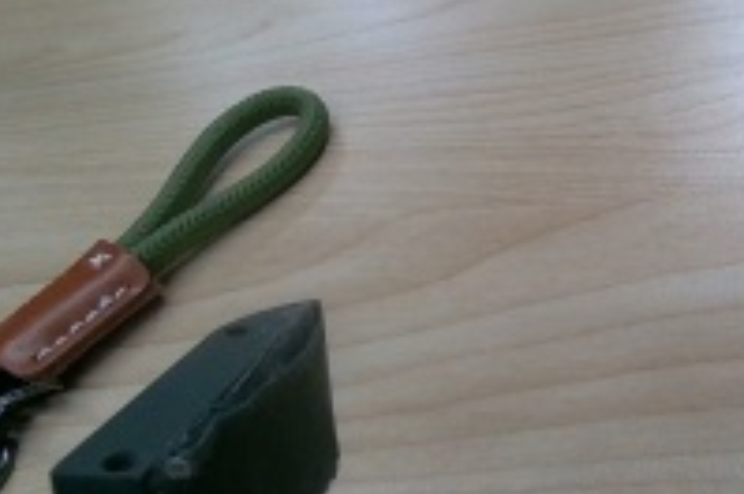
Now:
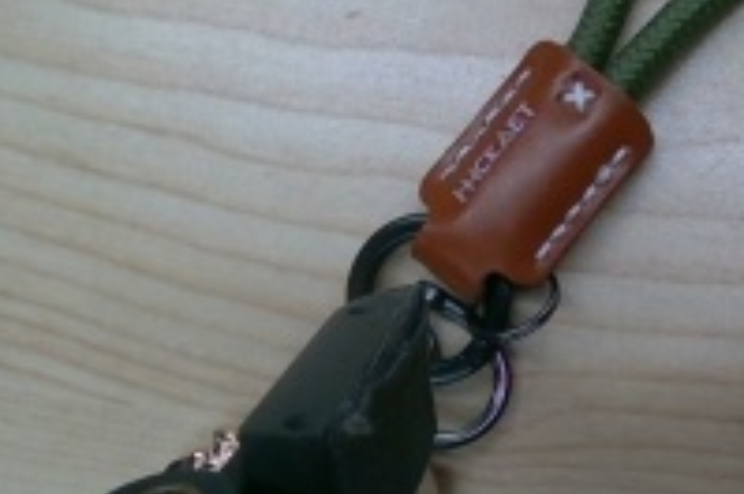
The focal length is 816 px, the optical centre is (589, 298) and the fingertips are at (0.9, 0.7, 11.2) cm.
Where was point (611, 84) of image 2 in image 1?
[128, 252]
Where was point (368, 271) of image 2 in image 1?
out of view
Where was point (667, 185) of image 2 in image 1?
[175, 324]
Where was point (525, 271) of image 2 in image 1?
[25, 367]
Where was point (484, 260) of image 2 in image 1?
out of view
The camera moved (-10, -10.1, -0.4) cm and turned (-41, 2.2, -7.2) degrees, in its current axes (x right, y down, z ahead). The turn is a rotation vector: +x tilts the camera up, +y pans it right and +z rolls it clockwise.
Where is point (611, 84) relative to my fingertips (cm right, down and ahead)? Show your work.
Match in image 1: (128, 252)
Lens distortion: small
With the camera's turn undone = (128, 252) rotated by (41, -2.2, 7.2) degrees = (-72, -618)
Parallax in y = -618 − 84 = -702 px
Pixels from centre = -618 − 298 = -916 px
Depth = (focal length × move down − pixels from centre × move ahead) / parallax = (816 × (-10.1) − (-916) × (-0.4)) / (-702) = (-8241.6 − 366.4) / (-702) = -8608 / (-702) = 12.3 cm
Right of the camera = (x − centre x) × depth / focal length = (611 − 589) × 12.3 / 816 = 0.3 cm
Down from the camera = (y − centre y) × depth / focal length = (84 − 298) × 12.3 / 816 = -3.2 cm
Offset = (right, down, depth) − fingertips = (0.3, -3.2, 12.3) − (0.9, 0.7, 11.2) = (-0.6, -3.9, 1.1) cm
Is that point where the fingertips would close? no
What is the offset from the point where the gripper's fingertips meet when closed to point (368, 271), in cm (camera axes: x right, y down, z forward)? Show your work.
Match in image 1: out of view, so can't triangulate
Depth by eye ≈ 13.2 cm
Right of the camera = (x − centre x) × depth / focal length = (368 − 589) × 13.2 / 816 = -3.6 cm
Down from the camera = (y − centre y) × depth / focal length = (271 − 298) × 13.2 / 816 = -0.4 cm
Offset = (right, down, depth) − fingertips = (-3.6, -0.4, 13.2) − (0.9, 0.7, 11.2) = (-4.5, -1.1, 2.0) cm
Is that point where the fingertips would close? no
